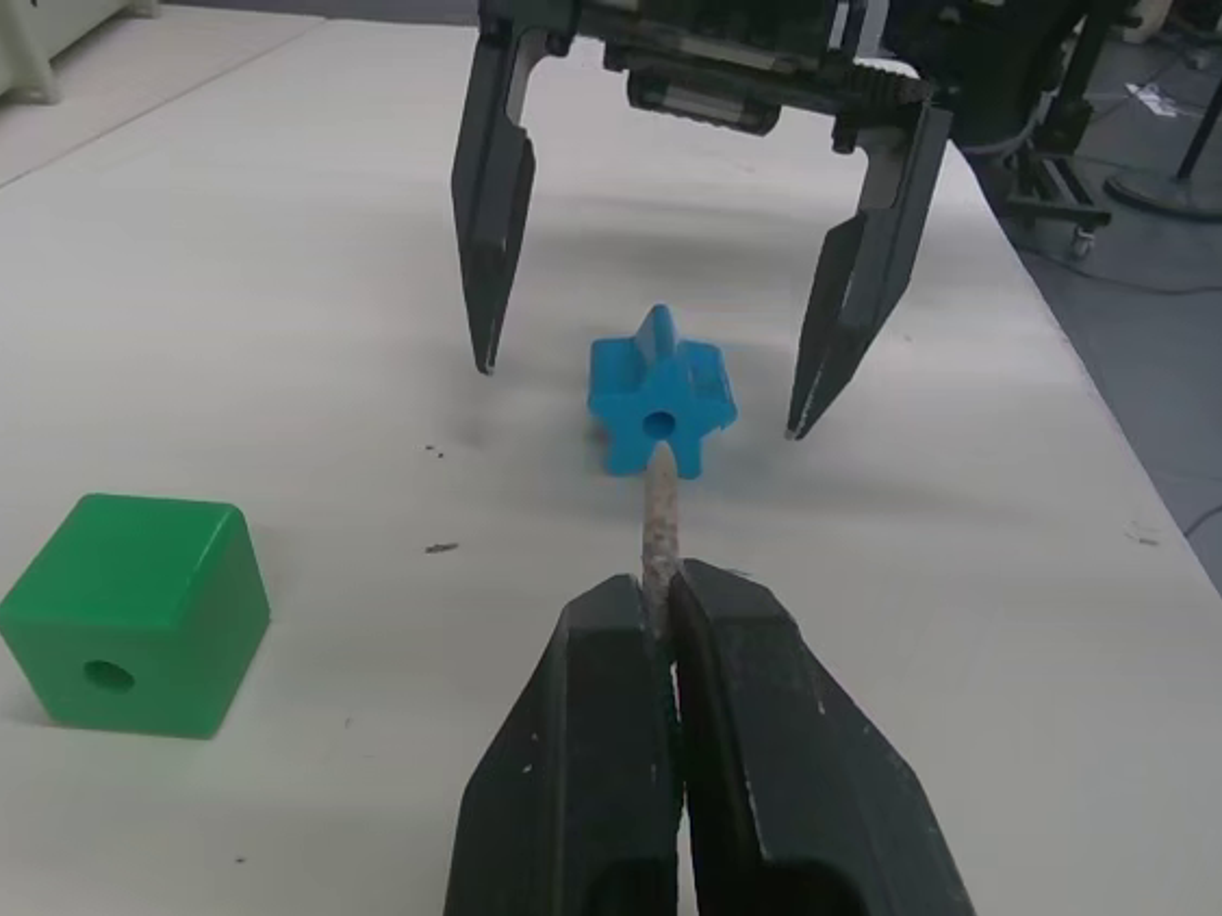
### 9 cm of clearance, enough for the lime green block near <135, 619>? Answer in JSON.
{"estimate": true}

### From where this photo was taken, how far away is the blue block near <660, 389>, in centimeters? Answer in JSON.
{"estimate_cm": 19.0}

